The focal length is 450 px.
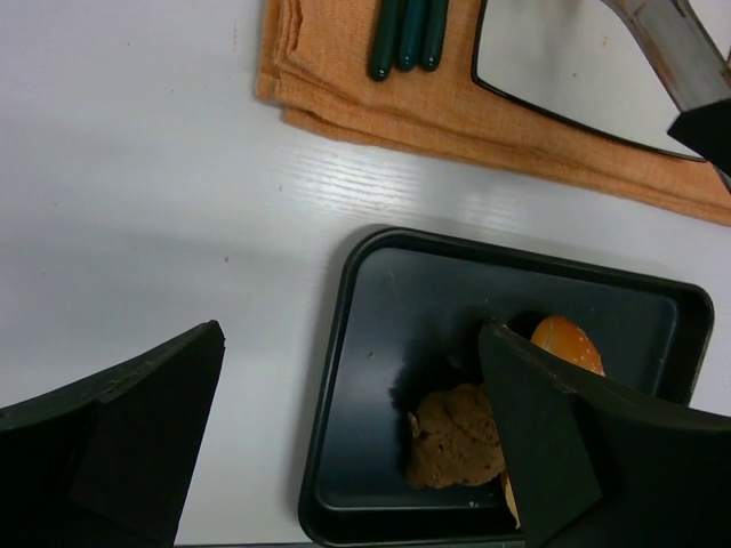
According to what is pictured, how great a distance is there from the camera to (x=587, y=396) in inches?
3.25

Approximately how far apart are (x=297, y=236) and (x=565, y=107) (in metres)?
0.210

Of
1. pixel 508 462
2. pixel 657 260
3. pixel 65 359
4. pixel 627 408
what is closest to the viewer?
pixel 627 408

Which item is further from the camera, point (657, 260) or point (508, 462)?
point (657, 260)

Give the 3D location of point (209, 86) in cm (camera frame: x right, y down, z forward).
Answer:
(-9.6, -11.3, 26.7)

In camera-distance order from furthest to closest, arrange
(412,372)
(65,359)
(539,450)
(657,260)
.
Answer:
(657,260), (412,372), (65,359), (539,450)

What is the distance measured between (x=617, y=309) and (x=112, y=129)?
15.96 inches

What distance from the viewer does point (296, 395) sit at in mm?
321

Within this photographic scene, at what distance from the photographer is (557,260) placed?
0.340m

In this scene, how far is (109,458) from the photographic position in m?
0.085

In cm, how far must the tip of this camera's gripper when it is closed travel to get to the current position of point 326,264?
16.4

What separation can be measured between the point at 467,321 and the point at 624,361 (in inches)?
6.64

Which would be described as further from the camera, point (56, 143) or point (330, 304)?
point (330, 304)

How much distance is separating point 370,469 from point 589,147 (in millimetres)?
296

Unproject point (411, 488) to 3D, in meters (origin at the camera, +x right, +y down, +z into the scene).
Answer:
(0.034, 0.175, 0.365)

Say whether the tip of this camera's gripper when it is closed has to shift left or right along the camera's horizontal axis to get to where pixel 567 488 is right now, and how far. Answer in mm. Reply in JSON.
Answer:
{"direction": "right", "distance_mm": 45}

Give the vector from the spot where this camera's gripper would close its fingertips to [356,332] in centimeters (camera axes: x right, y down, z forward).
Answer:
(-0.3, 2.4, 17.6)

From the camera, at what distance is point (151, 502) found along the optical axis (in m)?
0.101

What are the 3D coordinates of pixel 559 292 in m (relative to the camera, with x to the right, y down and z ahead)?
(0.156, 0.015, 0.368)

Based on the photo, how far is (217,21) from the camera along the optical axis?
26.2 centimetres

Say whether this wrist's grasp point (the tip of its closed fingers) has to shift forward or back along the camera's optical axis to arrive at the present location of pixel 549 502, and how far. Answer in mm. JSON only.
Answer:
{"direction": "back", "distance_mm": 55}

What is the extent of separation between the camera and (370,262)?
0.317 m

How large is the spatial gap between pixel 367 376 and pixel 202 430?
0.686 ft

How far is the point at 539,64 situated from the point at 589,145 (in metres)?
0.071

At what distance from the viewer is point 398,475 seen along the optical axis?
1.177 ft

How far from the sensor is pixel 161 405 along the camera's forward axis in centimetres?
10.6

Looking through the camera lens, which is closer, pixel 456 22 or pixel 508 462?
pixel 508 462
